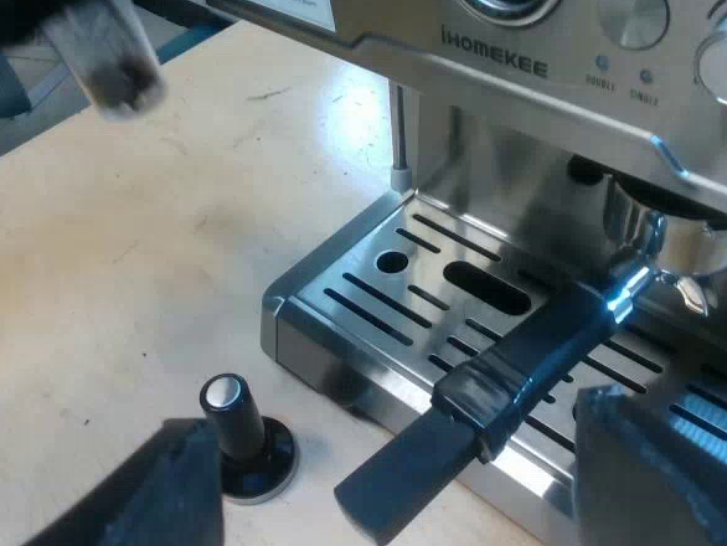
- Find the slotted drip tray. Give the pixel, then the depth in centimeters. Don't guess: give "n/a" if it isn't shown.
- 397,287, 43.5 centimetres
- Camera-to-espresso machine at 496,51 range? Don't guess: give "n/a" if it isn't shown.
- 22.5 centimetres
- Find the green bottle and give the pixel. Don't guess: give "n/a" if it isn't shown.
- n/a
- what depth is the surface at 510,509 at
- 36.8 centimetres
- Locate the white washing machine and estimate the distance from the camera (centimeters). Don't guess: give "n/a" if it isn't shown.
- n/a
